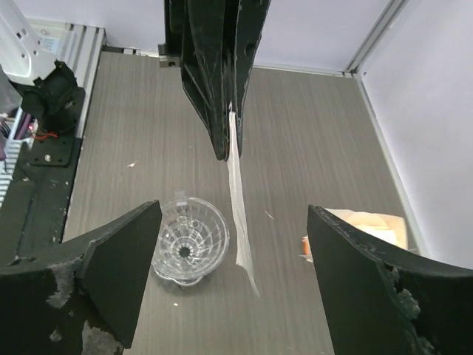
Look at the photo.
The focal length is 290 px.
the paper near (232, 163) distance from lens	0.223 m.
